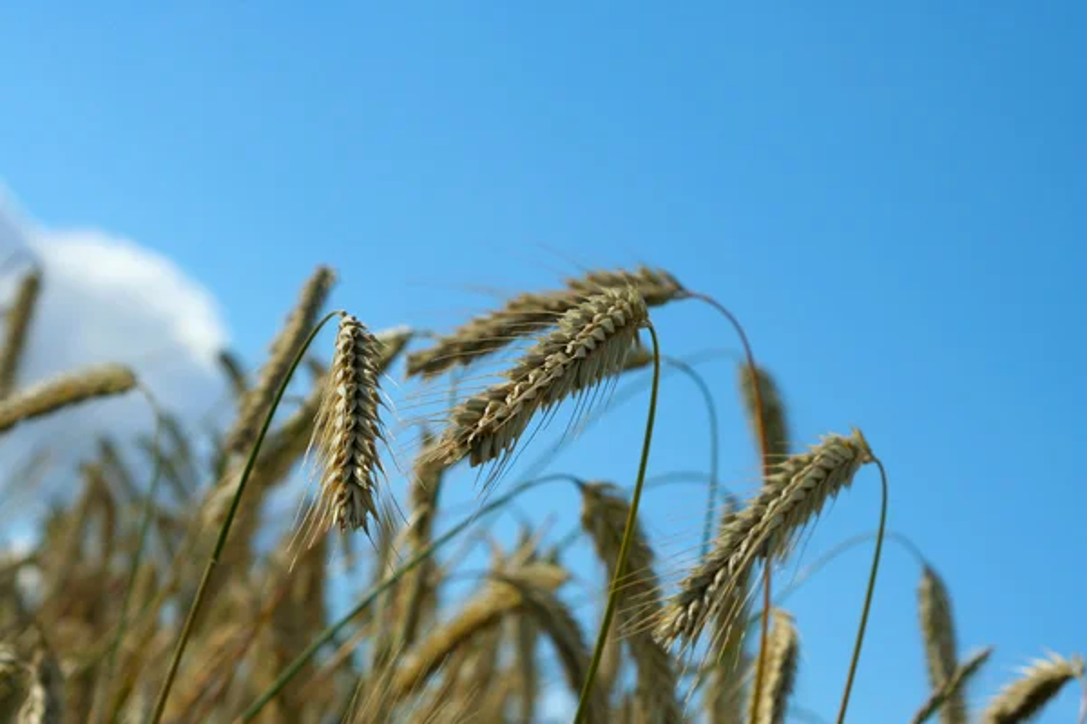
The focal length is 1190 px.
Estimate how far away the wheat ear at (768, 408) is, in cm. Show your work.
Opposite edges: (744, 362), (779, 461)
Physical size: about 28.1 cm
Apparent size = sqrt((779 - 744)^2 + (461 - 362)^2) = 105 px
Depth = focal length * physical size / apparent size = 1190 * 28.1 / 105 = 318.5 cm
